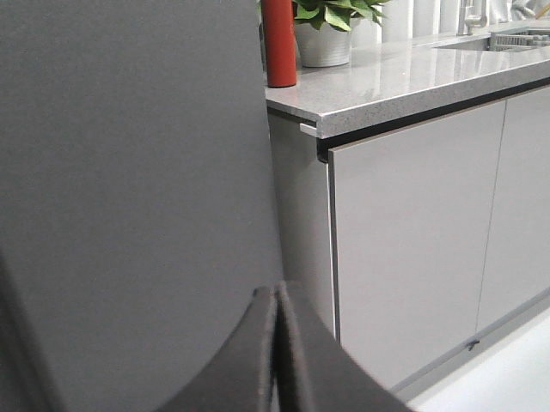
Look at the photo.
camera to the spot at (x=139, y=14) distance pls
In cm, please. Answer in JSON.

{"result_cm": 52.4}

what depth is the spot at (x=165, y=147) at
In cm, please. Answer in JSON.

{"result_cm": 59.9}

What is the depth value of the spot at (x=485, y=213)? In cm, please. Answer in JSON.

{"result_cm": 110.3}

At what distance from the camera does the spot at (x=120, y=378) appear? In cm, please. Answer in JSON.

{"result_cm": 67.8}

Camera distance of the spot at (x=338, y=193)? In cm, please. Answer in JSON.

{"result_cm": 79.3}

